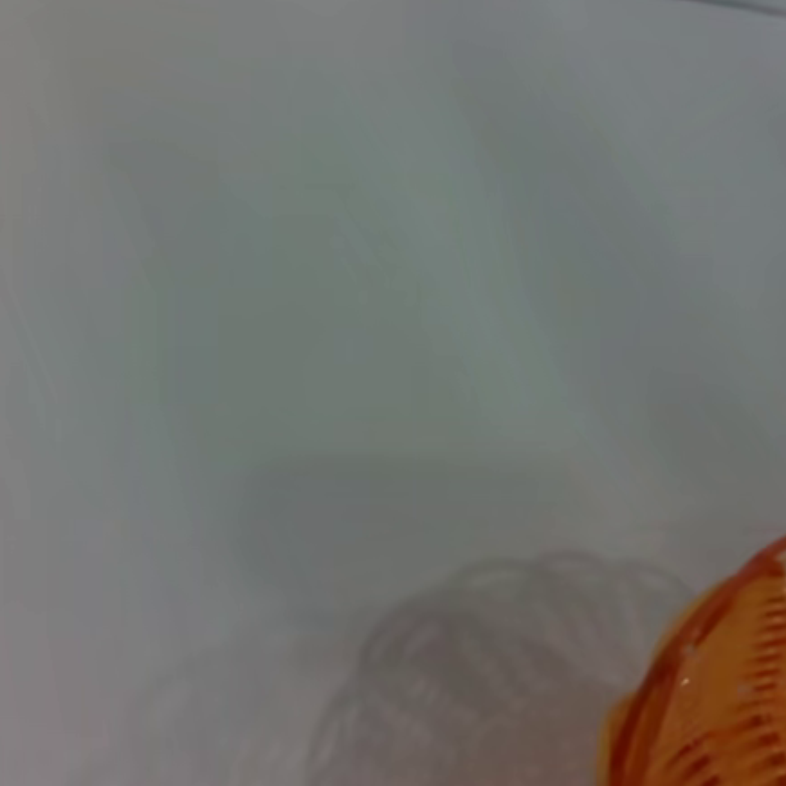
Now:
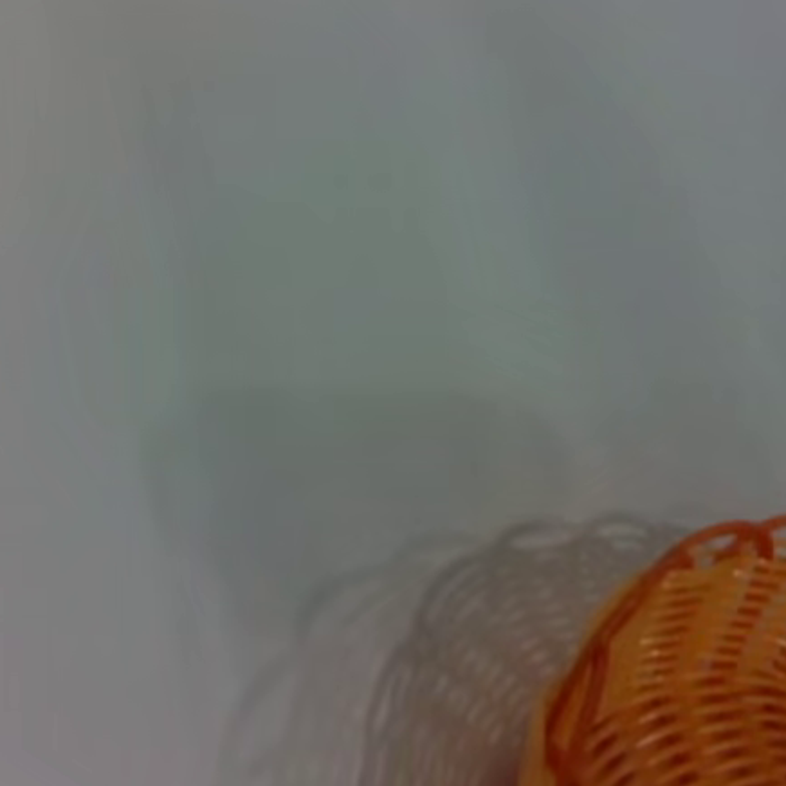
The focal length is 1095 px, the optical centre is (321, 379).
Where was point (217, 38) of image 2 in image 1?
[255, 188]
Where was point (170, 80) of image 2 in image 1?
[223, 233]
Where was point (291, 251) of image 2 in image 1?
[348, 359]
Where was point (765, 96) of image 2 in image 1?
[750, 126]
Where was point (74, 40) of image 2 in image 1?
[139, 216]
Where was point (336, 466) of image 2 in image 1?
[419, 538]
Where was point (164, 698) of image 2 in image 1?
[310, 762]
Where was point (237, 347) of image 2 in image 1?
[317, 451]
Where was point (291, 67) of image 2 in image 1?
[321, 199]
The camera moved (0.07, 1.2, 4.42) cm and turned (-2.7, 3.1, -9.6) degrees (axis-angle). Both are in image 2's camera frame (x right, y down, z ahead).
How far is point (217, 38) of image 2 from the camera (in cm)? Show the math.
Match in image 1: (255, 188)
Lens distortion: small
Without the rotation = (255, 188) rotated by (2.7, -3.1, 9.6) degrees = (232, 120)
Parallax in y = 120 - 38 = 82 px
Pixels from centre = 120 - 379 = -259 px
Depth = (focal length * move down - pixels from centre * move ahead) / parallax = (1095 * 1.2 - (-259) * 4.42) / 82 = (1314 - (-1144.78)) / 82 = 2458.78 / 82 = 30.0 cm
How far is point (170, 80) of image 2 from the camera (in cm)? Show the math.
Match in image 1: (223, 233)
Lens distortion: small
Without the rotation = (223, 233) rotated by (2.7, -3.1, 9.6) degrees = (193, 160)
Parallax in y = 160 - 80 = 80 px
Pixels from centre = 160 - 379 = -219 px
Depth = (focal length * move down - pixels from centre * move ahead) / parallax = (1095 * 1.2 - (-219) * 4.42) / 80 = (1314 - (-967.98)) / 80 = 2281.98 / 80 = 28.5 cm
